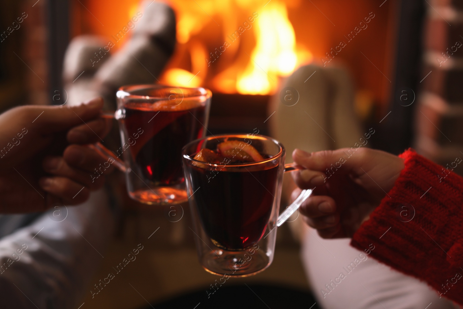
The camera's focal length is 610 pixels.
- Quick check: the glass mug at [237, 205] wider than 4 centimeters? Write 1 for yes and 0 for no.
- 1
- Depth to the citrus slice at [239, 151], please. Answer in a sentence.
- The depth is 49.5 centimeters.
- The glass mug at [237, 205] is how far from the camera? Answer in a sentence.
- It's 48.9 centimeters away.
